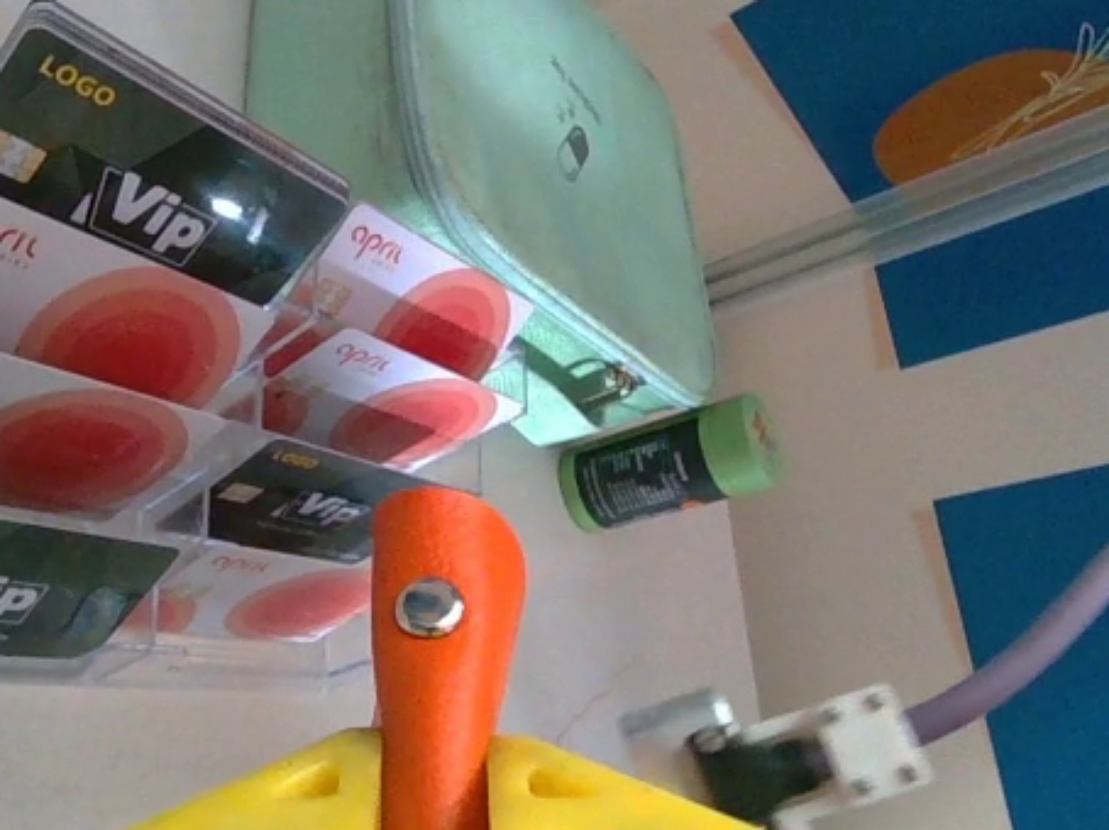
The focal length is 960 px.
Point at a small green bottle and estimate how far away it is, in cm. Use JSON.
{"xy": [716, 452], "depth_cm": 47.3}
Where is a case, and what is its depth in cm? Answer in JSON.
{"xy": [428, 57], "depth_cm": 34.9}
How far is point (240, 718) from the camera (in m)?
0.311
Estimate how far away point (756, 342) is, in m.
0.838
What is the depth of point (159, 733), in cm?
28.6
